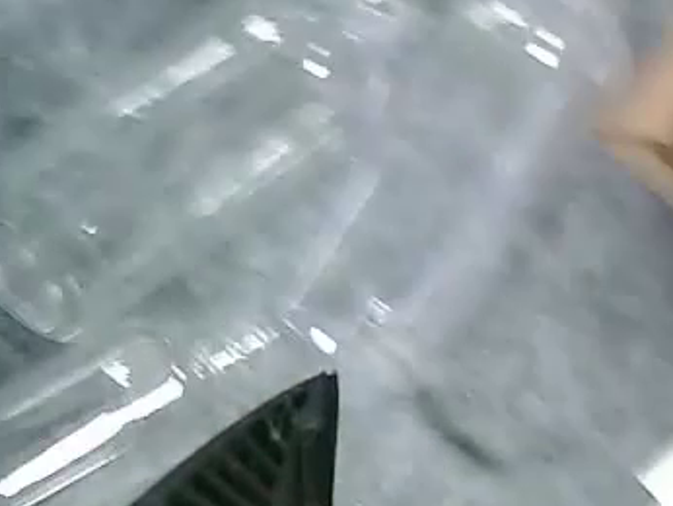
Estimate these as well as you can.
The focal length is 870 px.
The range from the camera to point column 426, row 6 is 213 mm.
In this image, the depth of point column 555, row 189 is roughly 215 mm.
Taking depth into account, point column 343, row 98 and point column 67, row 242 are 78 mm apart.
The z-distance from the camera to point column 588, row 90 is 211 mm.
The distance from the camera to point column 67, row 242 is 229 mm.
